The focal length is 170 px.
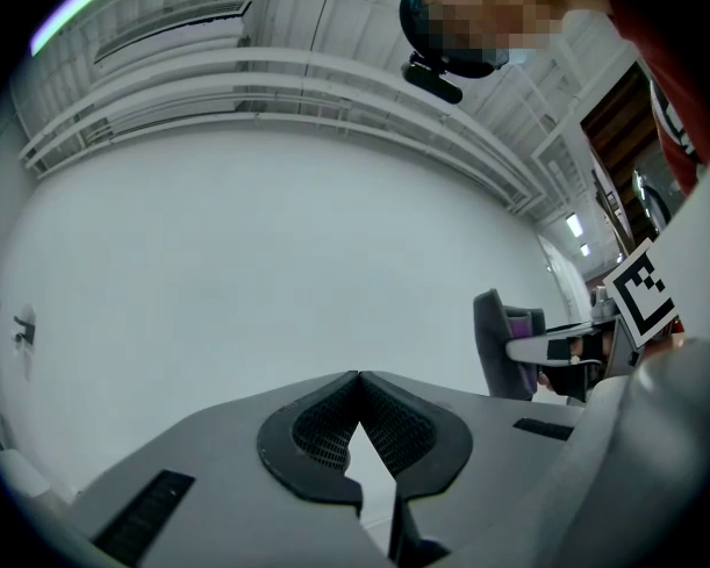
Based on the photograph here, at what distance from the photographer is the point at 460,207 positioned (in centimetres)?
115.2

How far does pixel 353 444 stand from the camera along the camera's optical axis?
0.385m

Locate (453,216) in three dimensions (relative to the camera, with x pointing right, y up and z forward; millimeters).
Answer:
(663, 454, 1051)

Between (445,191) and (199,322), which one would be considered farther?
(445,191)

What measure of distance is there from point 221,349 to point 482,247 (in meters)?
1.441

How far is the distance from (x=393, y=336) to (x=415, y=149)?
158.8cm

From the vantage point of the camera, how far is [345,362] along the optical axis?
48.5 centimetres

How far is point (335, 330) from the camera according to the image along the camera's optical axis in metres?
0.517

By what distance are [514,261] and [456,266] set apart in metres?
0.856

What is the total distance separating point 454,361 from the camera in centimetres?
59.7

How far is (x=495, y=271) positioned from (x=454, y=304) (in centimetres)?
56.6

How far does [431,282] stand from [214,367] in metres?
0.825

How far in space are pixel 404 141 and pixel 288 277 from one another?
1279 millimetres

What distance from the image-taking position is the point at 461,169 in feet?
4.741

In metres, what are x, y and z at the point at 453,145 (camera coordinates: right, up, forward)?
(0.955, 1.339, 1.308)

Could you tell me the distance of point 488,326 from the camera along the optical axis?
16.7cm

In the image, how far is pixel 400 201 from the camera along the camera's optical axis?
90.9cm

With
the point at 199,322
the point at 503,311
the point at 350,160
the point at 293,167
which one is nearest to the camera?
the point at 503,311

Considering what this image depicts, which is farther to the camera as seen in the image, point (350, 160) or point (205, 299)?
point (350, 160)

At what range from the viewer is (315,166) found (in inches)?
32.53

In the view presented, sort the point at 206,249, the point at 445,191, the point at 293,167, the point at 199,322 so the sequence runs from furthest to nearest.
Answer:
the point at 445,191, the point at 293,167, the point at 206,249, the point at 199,322

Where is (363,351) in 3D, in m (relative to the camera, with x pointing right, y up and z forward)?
(0.025, -0.206, 0.515)
